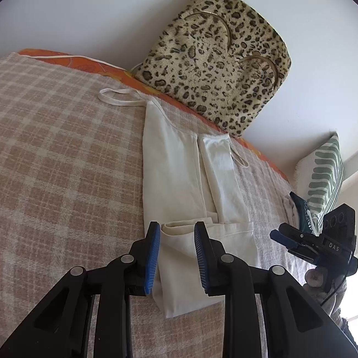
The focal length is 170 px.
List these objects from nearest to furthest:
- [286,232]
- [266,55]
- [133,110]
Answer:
[286,232]
[133,110]
[266,55]

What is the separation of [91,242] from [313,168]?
0.993 meters

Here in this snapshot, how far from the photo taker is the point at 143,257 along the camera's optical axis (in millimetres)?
78

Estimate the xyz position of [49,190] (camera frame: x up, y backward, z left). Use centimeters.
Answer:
(-1.1, -13.2, 12.8)

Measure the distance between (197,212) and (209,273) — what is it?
15.2cm

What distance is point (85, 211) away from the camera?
0.480 ft

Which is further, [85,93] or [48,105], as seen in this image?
[85,93]

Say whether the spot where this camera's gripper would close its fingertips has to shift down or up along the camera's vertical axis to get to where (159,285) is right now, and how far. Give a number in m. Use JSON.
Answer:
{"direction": "down", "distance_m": 0.066}

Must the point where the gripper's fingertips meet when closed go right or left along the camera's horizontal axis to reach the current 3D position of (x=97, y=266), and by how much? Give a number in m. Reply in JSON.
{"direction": "left", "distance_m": 0.072}

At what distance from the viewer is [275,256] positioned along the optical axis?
30.5 cm

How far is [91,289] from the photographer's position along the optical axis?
0.196ft

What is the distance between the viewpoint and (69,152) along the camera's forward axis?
0.165 metres

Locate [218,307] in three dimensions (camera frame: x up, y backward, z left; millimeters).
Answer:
(-165, -167, -52)

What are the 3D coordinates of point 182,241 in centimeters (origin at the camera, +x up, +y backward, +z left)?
(-6.1, -15.8, -0.3)

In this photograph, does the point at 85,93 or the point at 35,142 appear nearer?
the point at 35,142

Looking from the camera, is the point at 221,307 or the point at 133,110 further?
the point at 133,110

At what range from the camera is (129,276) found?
67 mm

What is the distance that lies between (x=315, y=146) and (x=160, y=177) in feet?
3.128

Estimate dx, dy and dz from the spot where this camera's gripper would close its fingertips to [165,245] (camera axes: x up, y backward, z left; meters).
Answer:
(-0.026, -0.025, 0.012)

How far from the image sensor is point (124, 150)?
0.215 meters

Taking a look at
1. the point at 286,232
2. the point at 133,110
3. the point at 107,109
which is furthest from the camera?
the point at 133,110

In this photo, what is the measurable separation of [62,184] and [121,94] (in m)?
0.216

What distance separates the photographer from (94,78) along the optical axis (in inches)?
10.22

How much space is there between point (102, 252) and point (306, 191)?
962 mm

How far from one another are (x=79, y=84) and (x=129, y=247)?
279mm

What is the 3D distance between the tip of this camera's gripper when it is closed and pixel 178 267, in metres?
0.058

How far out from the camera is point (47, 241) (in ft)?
0.354
